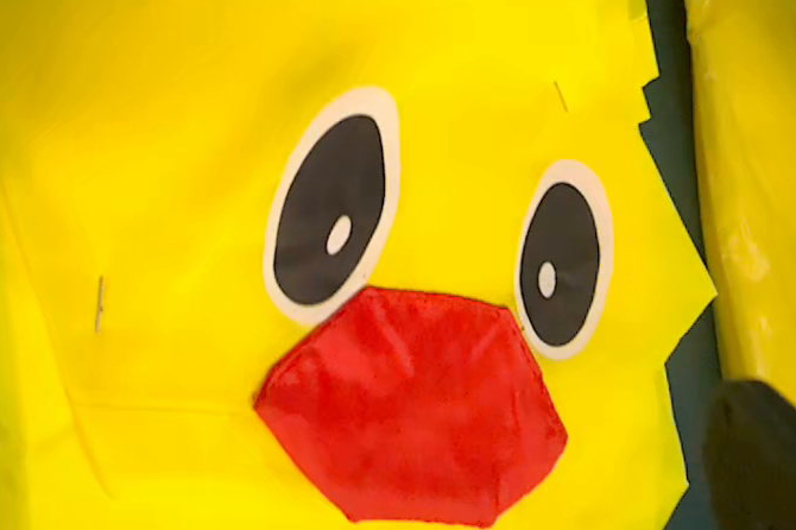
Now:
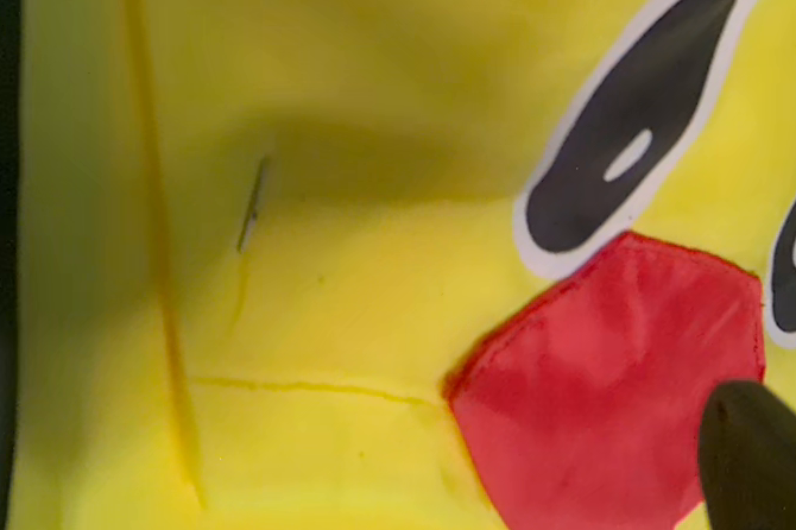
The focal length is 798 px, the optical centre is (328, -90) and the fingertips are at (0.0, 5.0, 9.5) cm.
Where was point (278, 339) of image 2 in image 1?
[130, 380]
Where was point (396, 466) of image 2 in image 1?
[233, 459]
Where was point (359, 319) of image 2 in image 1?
[181, 363]
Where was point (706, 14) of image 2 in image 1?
[361, 140]
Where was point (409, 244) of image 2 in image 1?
[201, 312]
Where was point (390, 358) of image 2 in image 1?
[208, 386]
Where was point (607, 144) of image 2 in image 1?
[318, 230]
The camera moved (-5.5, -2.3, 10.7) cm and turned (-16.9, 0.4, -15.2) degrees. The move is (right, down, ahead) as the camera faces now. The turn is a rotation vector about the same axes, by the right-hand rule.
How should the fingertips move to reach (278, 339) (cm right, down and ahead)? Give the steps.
Match in image 1: (130, 380)
Lens distortion: small
Corrected for the turn = (130, 380) rotated by (16.9, -0.4, 15.2) degrees = (70, 47)
Shift in y = 47 - 339 = -292 px
Pixels from centre = 47 - (-90) = 137 px
Depth = (focal length * move down - pixels from centre * move ahead) / shift = (798 * (-2.3) - 137 * 10.7) / (-292) = (-1835.4 - 1465.9) / (-292) = -3301.3 / (-292) = 11.3 cm
Right of the camera ≈ -0.7 cm
Down from the camera ≈ 5.7 cm
Offset = (right, down, depth) - fingertips = (-0.7, 5.7, 11.3) - (0.0, 5.0, 9.5) = (-0.7, 0.7, 1.8) cm
Between the fingers? maybe
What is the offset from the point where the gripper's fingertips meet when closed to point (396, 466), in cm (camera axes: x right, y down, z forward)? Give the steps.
Match in image 1: (233, 459)
Lens distortion: small
Corrected for the turn = (233, 459) rotated by (16.9, -0.4, 15.2) degrees = (146, 129)
Shift in y = 129 - 466 = -337 px
Pixels from centre = 129 - (-90) = 219 px
Depth = (focal length * move down - pixels from centre * move ahead) / shift = (798 * (-2.3) - 219 * 10.7) / (-337) = (-1835.4 - 2343.3) / (-337) = -4178.7 / (-337) = 12.4 cm
Right of the camera ≈ 1.1 cm
Down from the camera ≈ 8.1 cm
Offset = (right, down, depth) - fingertips = (1.1, 8.1, 12.4) - (0.0, 5.0, 9.5) = (1.1, 3.1, 2.9) cm
Between the fingers? no
